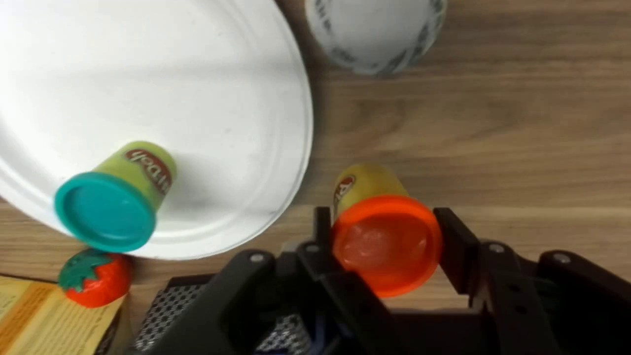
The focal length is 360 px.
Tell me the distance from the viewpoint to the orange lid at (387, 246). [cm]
16.1
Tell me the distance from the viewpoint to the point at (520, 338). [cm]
7.6
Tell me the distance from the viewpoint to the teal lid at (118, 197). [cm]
18.8
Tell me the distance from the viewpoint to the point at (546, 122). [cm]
21.1
